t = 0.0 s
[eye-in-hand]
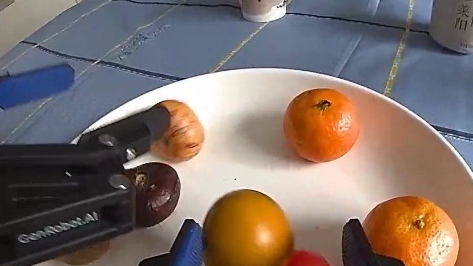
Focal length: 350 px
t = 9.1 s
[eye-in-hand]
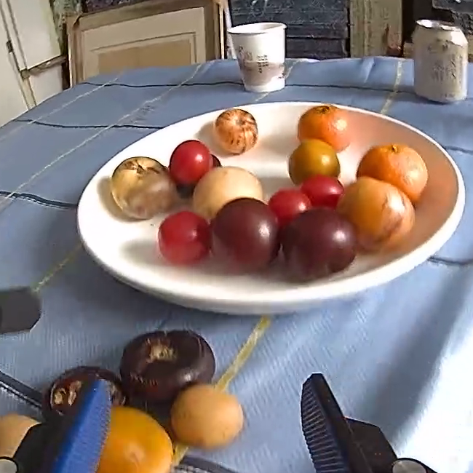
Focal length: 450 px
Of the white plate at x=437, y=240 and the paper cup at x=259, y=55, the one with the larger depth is the paper cup.
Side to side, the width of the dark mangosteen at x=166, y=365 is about 4.2 cm.
